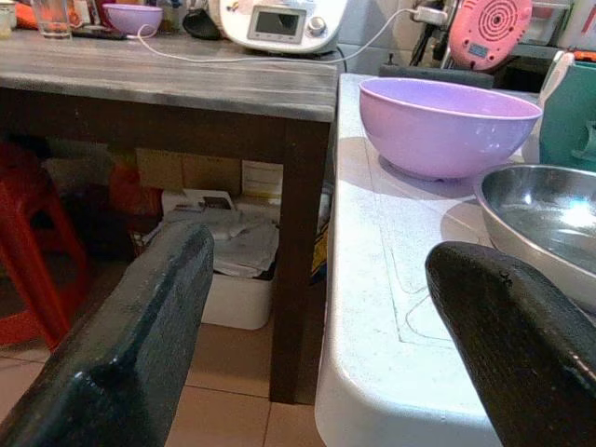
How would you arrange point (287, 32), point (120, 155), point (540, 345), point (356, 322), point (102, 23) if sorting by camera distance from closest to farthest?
point (540, 345), point (356, 322), point (287, 32), point (102, 23), point (120, 155)

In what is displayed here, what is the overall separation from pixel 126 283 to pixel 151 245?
0.02 m

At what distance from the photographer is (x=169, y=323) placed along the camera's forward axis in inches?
2.71

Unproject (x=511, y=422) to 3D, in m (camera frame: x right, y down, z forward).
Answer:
(0.039, 0.037, 0.071)

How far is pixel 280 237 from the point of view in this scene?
64.3cm

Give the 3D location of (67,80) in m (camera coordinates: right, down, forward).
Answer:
(-0.313, -0.190, 0.506)

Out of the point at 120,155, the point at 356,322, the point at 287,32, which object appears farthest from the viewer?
the point at 120,155

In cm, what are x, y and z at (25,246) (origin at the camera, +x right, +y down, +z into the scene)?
(-60.4, 5.2, 82.6)

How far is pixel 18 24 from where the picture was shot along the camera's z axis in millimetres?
870

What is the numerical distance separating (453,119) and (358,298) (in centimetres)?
14.5

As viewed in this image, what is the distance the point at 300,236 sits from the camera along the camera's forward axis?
0.63 metres

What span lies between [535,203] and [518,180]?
23 mm

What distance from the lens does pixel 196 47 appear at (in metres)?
0.84

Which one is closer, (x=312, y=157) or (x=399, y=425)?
(x=399, y=425)

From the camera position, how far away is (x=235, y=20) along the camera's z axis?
81.6cm

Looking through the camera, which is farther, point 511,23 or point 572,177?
point 511,23

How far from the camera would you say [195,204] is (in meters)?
1.08

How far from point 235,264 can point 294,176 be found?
436 mm

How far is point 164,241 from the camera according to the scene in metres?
0.08

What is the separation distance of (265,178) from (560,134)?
85.2cm

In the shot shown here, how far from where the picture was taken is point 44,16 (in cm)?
78.6

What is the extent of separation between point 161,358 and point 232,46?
0.96 meters

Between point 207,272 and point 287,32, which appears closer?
point 207,272
